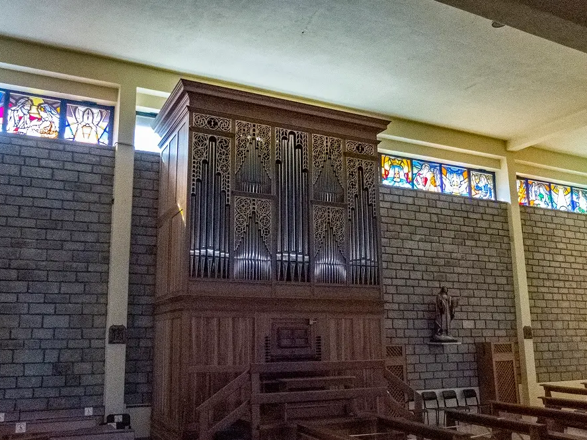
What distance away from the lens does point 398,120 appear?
9704 mm

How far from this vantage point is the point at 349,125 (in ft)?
25.4

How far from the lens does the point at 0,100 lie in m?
7.00

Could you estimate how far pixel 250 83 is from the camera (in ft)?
27.4

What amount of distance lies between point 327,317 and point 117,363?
255 cm

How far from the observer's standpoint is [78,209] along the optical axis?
7.06 metres

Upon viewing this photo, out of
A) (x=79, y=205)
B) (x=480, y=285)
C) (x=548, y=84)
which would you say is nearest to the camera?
(x=79, y=205)

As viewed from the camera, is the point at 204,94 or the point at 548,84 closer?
the point at 204,94

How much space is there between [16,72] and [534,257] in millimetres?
9175

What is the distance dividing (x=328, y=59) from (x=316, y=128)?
96 centimetres

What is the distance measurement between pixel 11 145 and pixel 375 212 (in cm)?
462

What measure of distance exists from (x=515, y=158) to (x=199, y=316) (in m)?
7.31

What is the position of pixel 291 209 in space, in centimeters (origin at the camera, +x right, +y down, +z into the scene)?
(-2, -12, 701)

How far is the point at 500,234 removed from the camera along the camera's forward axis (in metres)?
10.5

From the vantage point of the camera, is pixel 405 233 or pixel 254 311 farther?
pixel 405 233

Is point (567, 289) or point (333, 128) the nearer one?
point (333, 128)

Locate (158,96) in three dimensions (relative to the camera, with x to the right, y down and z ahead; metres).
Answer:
(-1.85, -1.70, 7.86)

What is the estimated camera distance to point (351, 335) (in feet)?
23.2

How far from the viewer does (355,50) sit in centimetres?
742

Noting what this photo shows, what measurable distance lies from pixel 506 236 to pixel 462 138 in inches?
77.5

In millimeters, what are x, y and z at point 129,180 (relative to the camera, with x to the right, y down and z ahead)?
(-2087, -500, 7266)

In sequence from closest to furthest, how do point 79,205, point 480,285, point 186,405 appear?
point 186,405
point 79,205
point 480,285

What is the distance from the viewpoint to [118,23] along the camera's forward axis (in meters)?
6.71
